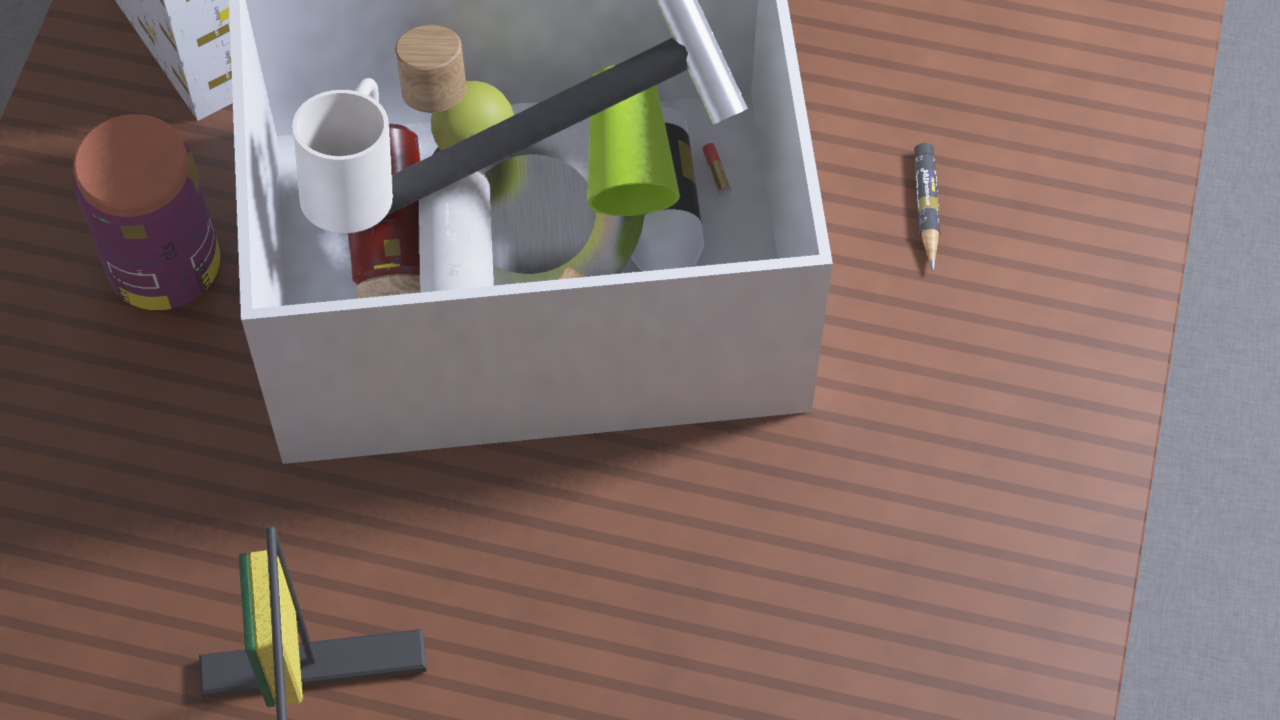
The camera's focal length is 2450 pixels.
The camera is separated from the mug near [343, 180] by 1.71 m.
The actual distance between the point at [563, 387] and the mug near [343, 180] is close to 0.22 m.
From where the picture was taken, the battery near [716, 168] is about 1.94 m away.
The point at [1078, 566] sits 1.79 m from the camera.
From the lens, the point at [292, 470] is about 1.83 m away.
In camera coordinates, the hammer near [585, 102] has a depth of 1.73 m.
